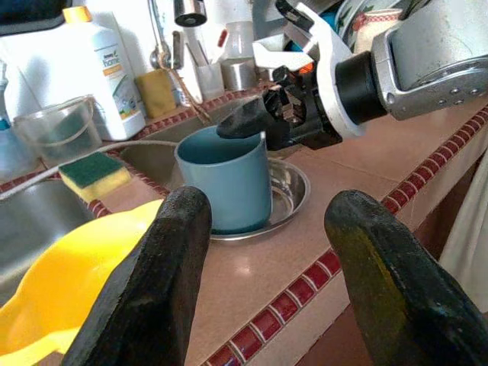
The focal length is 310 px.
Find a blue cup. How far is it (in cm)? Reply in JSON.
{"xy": [227, 168], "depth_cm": 24.5}
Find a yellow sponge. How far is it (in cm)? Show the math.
Position in the image: (94, 175)
Endpoints: (69, 187), (119, 162)
Apparent span = √((119 - 69)² + (187 - 162)²) = 56 px
True span ≈ 7.6 cm
Depth = focal length × true span / apparent span = 310 × 7.6 / 56 = 42.1 cm
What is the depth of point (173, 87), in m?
0.696
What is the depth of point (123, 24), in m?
0.616
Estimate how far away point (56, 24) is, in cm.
53.0
